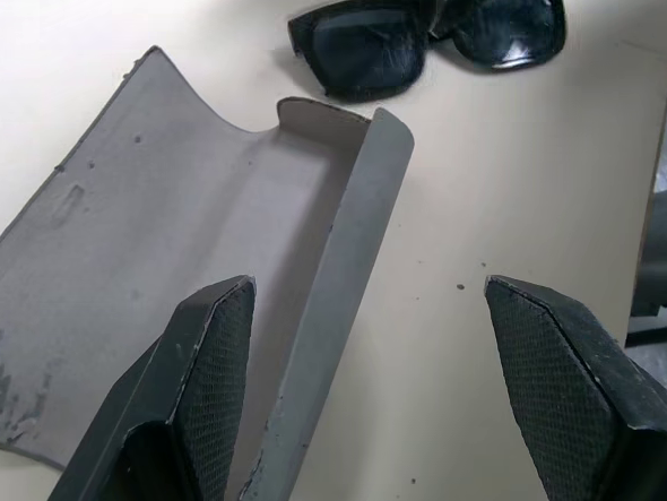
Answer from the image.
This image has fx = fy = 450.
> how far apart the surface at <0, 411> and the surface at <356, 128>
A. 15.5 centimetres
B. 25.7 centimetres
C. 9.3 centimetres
A
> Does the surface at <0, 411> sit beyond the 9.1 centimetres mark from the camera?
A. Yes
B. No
A
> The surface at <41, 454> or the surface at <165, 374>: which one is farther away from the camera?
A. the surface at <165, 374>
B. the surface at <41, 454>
B
